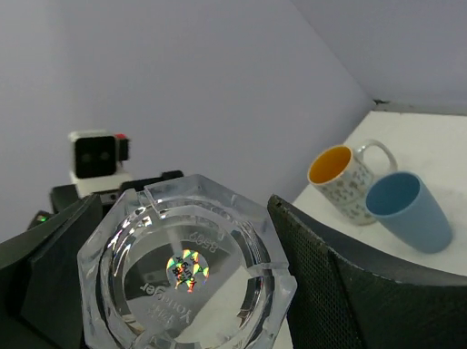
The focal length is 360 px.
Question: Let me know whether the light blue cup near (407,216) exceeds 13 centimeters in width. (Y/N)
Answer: N

